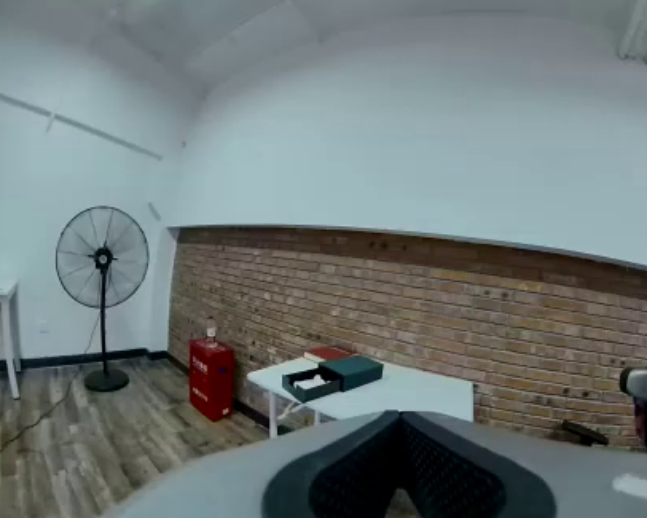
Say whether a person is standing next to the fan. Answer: No, nobody is there.
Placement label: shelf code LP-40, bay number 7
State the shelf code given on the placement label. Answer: LP-40
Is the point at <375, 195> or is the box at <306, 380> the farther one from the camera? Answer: The point at <375, 195>.
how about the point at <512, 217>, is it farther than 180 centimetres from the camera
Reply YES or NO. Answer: NO.
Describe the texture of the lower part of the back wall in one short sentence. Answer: It has rows of brownish bricks with visible mortar lines.
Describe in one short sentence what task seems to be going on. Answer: The gripper is held over a pale surface with nothing clearly in its grasp, so the task isn't clear.
